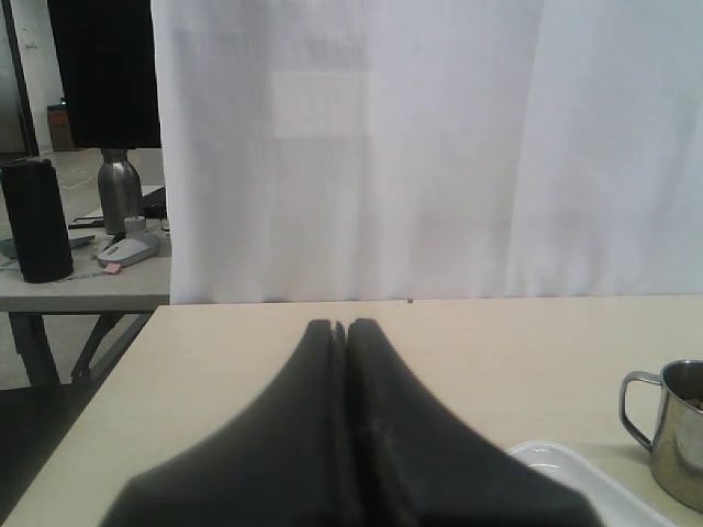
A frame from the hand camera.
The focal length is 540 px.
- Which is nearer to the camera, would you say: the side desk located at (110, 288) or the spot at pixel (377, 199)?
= spot at pixel (377, 199)
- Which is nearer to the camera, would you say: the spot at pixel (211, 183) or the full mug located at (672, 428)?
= full mug located at (672, 428)
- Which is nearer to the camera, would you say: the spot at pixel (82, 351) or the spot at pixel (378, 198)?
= spot at pixel (378, 198)
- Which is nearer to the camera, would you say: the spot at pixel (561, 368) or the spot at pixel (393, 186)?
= spot at pixel (561, 368)
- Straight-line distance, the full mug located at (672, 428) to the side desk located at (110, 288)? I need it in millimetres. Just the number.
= 762
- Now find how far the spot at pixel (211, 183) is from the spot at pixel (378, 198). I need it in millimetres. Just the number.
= 207
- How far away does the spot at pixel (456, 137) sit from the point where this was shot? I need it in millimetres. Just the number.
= 636
